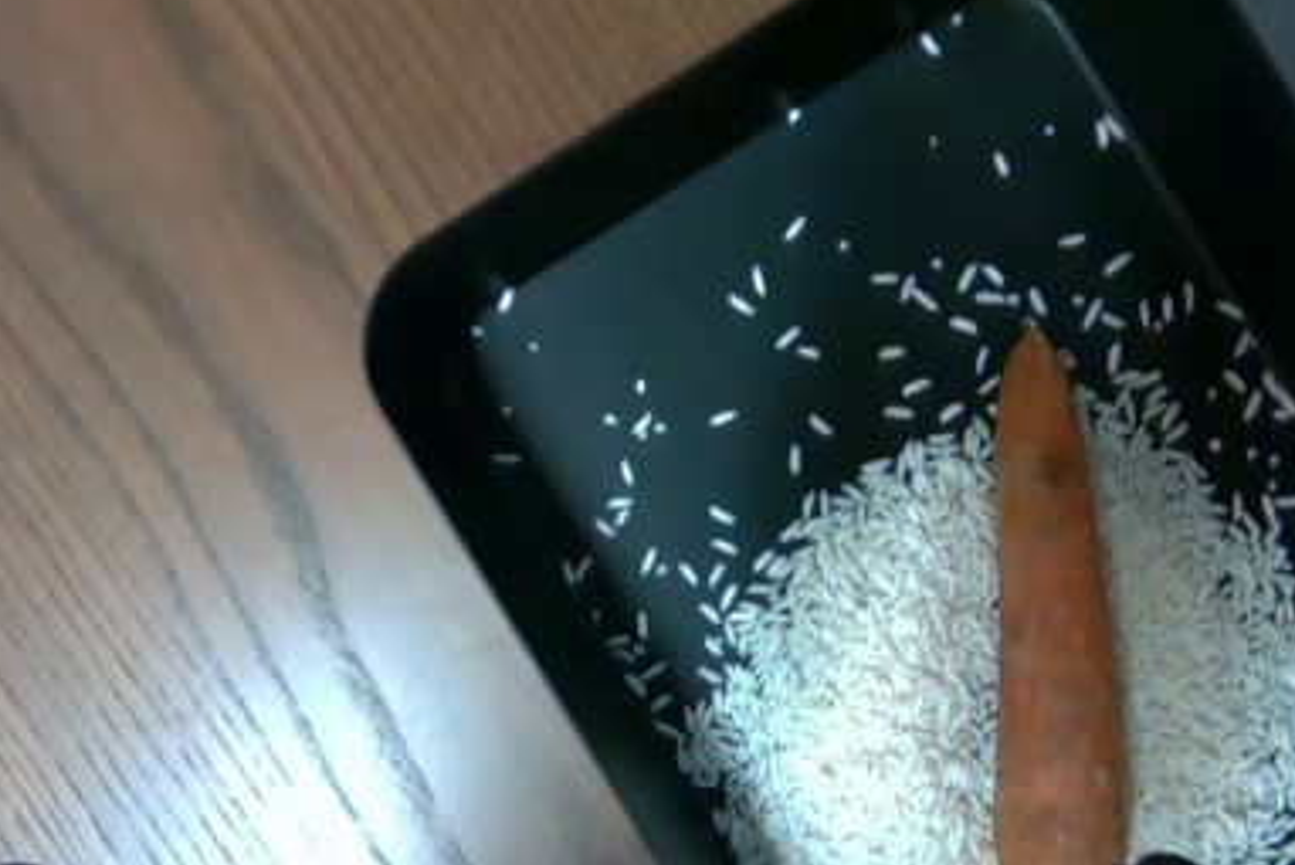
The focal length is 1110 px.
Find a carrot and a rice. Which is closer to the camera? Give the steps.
Carrot: at (1062, 737), depth ≈ 23.2 cm
Rice: at (845, 734), depth ≈ 25.9 cm
Depths: 23.2 < 25.9
Answer: carrot
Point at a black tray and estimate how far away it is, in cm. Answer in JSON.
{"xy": [625, 306], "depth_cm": 26.1}
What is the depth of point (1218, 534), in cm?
25.1
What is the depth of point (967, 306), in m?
0.254
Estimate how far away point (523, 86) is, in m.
0.262
